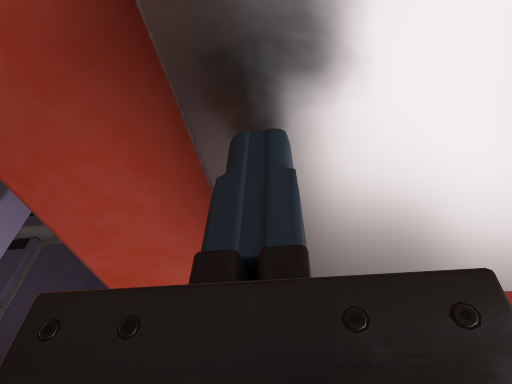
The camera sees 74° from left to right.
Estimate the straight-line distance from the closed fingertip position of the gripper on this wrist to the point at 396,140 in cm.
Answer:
5.8

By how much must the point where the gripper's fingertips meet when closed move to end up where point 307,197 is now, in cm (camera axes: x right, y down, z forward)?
(2.2, 1.1, 3.9)

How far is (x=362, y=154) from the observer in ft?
0.489

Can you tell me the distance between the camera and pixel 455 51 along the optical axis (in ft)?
0.380

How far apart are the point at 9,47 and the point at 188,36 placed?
0.130m

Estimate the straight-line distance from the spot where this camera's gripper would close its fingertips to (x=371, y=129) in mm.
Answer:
47

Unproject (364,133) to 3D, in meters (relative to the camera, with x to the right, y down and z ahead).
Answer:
(0.045, -0.024, 0.141)

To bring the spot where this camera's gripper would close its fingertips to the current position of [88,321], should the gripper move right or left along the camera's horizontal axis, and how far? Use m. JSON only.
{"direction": "left", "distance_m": 0.038}

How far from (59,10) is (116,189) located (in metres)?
0.127

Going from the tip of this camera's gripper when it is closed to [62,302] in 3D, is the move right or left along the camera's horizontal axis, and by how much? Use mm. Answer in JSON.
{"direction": "left", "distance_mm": 46}

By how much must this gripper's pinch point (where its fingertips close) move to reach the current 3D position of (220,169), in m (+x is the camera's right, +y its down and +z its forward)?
(-0.021, -0.002, 0.027)

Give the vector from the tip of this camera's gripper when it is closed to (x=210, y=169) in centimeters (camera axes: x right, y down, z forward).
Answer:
(-2.5, -0.2, 2.7)

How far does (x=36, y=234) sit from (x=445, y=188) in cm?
136.9

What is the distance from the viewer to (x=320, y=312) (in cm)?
6.1

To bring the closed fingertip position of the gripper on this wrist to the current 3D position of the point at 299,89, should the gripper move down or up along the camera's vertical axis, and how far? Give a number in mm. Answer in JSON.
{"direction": "up", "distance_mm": 30}

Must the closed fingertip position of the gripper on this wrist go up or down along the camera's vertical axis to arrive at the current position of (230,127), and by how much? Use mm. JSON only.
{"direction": "up", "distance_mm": 18}

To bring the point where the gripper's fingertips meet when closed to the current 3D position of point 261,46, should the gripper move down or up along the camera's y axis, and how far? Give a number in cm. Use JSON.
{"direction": "up", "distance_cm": 4.1}

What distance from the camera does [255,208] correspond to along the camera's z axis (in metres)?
0.092

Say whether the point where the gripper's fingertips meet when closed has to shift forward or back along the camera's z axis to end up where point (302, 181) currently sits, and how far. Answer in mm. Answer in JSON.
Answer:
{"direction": "forward", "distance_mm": 31}

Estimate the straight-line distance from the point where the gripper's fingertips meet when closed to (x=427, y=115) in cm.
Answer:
6.7
